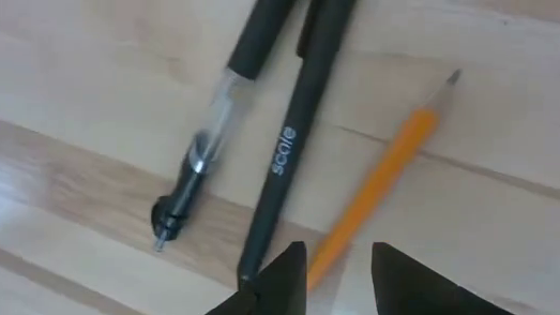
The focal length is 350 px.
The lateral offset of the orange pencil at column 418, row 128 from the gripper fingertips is 26 mm right.
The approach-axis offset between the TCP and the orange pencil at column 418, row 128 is 17 mm.
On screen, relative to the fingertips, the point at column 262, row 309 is lower.
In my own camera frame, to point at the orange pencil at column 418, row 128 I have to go up.
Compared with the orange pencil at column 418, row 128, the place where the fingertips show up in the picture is lower.
